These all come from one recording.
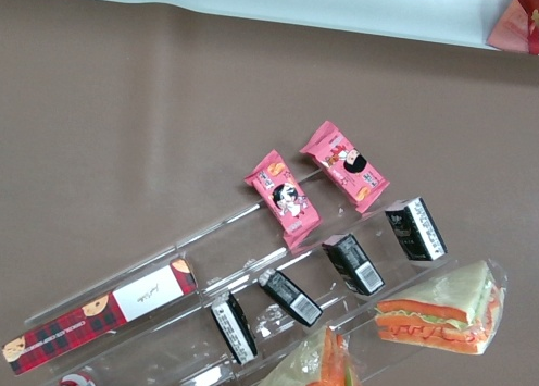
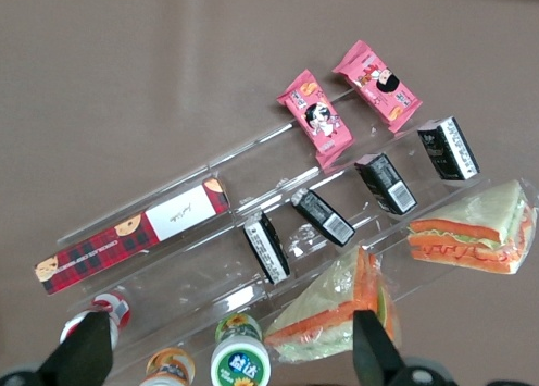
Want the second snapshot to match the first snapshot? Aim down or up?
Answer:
up
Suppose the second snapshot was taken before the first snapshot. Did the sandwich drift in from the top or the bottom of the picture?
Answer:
the top
